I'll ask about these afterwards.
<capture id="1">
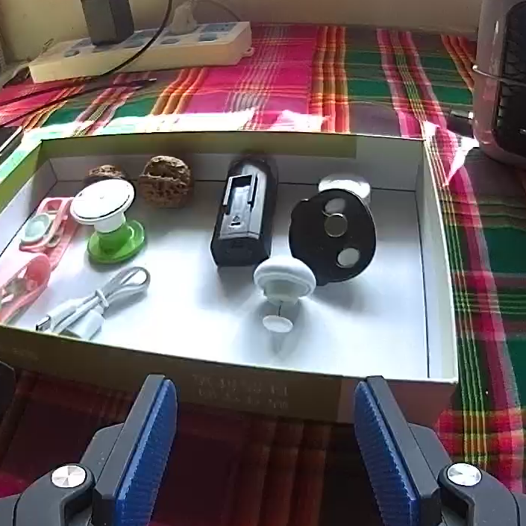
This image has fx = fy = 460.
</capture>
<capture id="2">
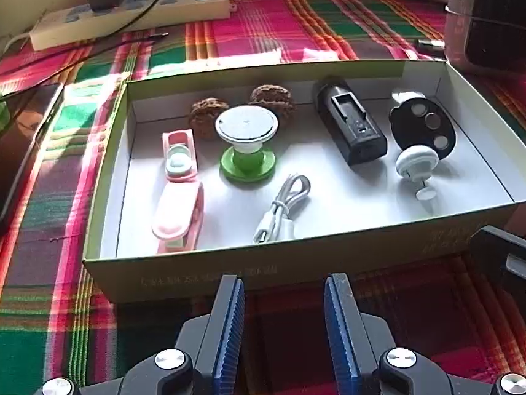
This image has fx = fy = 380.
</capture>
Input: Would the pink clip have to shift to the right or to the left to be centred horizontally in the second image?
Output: right
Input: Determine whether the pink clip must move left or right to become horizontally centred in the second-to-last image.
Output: right
